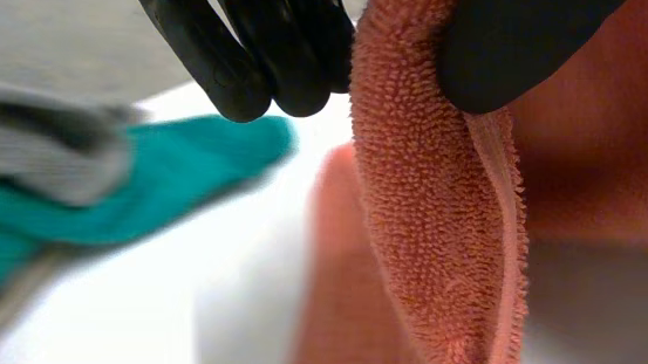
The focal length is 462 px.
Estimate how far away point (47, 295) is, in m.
0.263
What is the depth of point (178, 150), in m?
0.319
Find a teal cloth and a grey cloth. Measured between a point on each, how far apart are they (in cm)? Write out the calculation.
Teal cloth: at (154, 175), depth ≈ 30.7 cm
Grey cloth: at (41, 145), depth ≈ 25.2 cm
Difference across the image ≈ 4.5 cm
Depth difference = 30.7 - 25.2 = 5.5 cm
Distance = √(difference across the image² + depth difference²) = √(4.5² + 5.5²) = 7.1 cm
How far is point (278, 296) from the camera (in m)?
0.219
